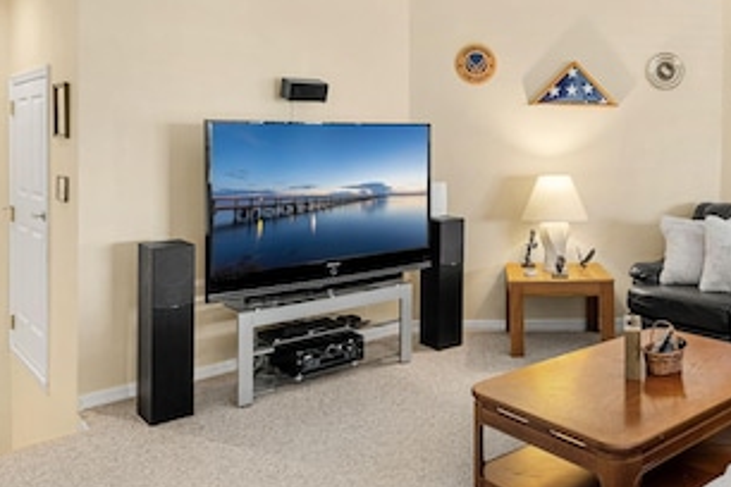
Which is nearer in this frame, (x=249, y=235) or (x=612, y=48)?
(x=249, y=235)

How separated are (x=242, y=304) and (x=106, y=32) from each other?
1513 millimetres

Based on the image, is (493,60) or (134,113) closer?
(134,113)

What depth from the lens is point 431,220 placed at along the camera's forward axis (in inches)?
179

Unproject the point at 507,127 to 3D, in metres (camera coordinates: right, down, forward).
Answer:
(0.96, -0.78, 4.72)

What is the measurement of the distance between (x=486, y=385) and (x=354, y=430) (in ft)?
3.10

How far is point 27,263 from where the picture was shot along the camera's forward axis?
4.83 meters

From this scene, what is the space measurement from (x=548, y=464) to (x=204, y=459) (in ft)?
4.77

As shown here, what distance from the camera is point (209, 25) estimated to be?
3.99 meters

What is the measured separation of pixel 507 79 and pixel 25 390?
11.7 feet

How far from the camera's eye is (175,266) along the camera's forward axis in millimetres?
3708

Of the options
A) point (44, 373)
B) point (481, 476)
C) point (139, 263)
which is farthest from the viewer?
point (44, 373)

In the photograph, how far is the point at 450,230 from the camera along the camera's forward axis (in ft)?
14.8

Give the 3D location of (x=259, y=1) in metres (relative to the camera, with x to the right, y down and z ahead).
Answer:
(-0.58, -1.37, 4.10)

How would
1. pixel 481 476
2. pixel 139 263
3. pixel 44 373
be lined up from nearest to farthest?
pixel 481 476
pixel 139 263
pixel 44 373

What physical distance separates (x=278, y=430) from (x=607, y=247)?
2523mm

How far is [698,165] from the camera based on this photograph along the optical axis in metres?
4.77

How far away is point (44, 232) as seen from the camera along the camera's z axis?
176 inches

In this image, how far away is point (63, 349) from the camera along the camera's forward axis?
13.9 ft

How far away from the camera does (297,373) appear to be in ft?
13.4

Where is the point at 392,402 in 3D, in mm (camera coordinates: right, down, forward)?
(167, 785, 3824)

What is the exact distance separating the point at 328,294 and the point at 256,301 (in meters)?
0.39

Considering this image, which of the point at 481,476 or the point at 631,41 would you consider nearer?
the point at 481,476
